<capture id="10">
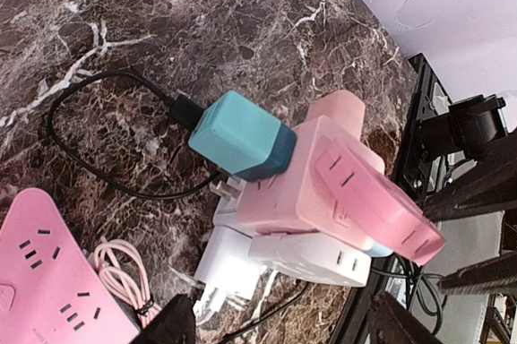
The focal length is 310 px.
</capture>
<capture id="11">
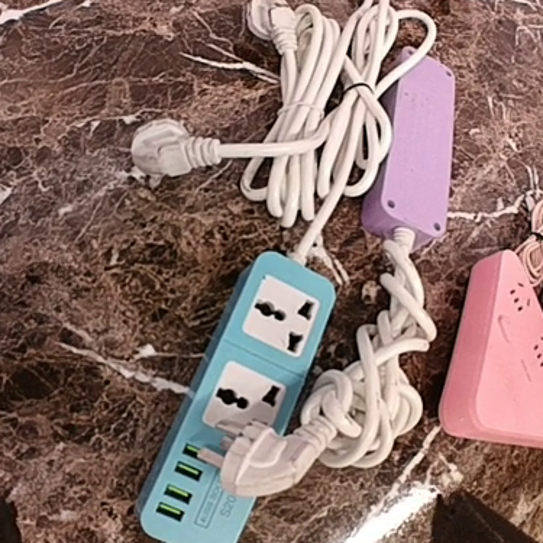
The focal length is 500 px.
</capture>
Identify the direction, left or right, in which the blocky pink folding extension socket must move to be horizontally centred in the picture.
left
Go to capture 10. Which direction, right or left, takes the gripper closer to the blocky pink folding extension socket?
left
